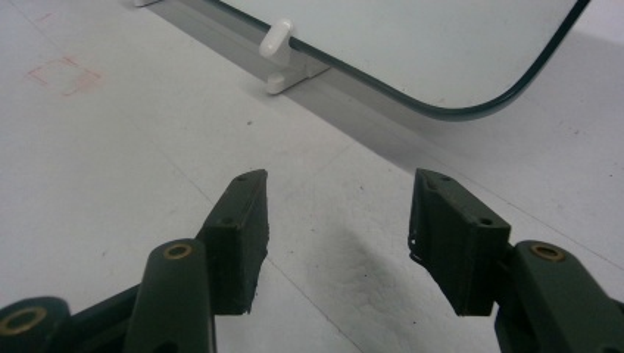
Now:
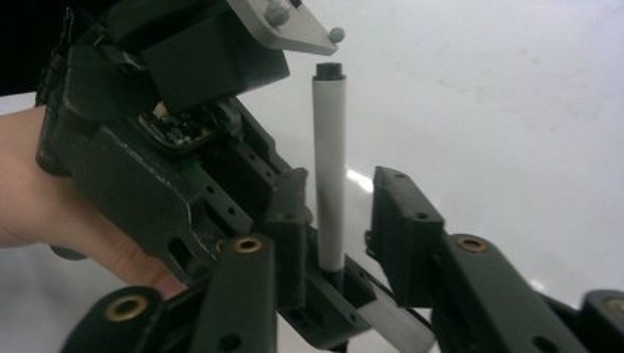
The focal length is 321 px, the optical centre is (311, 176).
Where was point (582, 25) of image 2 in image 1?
out of view
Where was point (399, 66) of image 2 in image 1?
out of view
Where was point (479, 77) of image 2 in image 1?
out of view
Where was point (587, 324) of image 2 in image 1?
on the gripper
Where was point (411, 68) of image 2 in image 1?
out of view
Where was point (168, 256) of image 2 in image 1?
out of view
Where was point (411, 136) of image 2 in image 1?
out of view
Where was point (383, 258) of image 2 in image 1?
on the gripper
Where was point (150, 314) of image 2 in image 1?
on the gripper
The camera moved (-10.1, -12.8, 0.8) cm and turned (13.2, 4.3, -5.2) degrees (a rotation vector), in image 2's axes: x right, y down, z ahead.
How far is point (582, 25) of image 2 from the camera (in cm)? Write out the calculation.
In image 1: out of view, so can't triangulate
Estimated depth ≈ 21.6 cm
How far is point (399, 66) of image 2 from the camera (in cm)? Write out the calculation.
In image 1: out of view, so can't triangulate
Estimated depth ≈ 25.5 cm
